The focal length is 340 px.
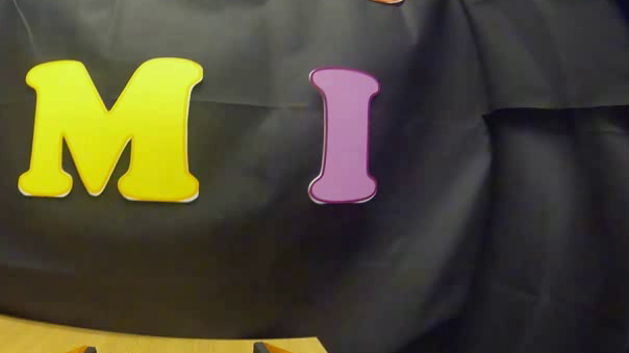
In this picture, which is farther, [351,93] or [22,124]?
[351,93]

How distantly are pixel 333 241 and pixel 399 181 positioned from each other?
0.207m

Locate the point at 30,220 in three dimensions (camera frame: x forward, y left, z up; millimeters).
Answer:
(449, 519, -88)

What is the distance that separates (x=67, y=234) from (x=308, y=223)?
47.2 cm

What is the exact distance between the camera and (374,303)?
2.426 ft

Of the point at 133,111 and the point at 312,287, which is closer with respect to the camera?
the point at 133,111

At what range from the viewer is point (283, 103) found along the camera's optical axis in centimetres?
62.8

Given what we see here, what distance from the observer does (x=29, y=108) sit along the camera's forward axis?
45.0 cm

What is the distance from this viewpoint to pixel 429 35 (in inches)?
31.61

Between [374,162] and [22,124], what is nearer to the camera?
[22,124]

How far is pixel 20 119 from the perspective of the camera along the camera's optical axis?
441mm

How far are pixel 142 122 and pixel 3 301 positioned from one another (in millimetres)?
559

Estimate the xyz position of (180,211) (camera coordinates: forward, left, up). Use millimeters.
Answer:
(559, 238, -72)

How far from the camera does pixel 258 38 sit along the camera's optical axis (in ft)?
2.074

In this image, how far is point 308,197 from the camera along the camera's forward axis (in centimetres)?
64.8

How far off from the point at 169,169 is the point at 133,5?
41.7 cm

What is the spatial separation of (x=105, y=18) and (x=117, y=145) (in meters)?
0.325

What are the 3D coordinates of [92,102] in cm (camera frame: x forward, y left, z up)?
(50.0, 39.2, 16.8)

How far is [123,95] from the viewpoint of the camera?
523 millimetres

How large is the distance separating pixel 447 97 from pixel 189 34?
0.631m

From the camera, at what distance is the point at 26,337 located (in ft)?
1.336
